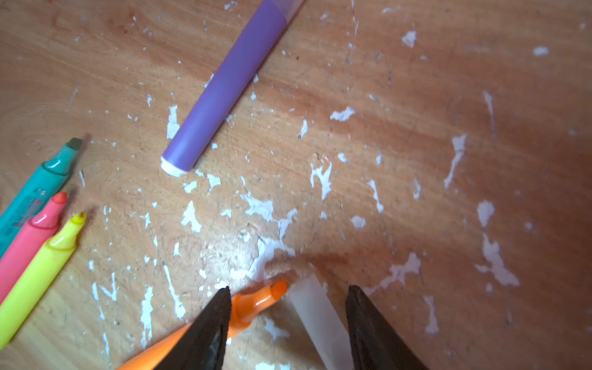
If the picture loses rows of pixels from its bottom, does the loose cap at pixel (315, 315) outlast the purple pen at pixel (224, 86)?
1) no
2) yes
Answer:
1)
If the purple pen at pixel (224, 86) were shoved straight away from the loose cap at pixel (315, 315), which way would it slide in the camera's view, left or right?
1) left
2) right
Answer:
1)
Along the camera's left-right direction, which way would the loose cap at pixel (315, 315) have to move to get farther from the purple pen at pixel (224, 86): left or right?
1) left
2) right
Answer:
2)
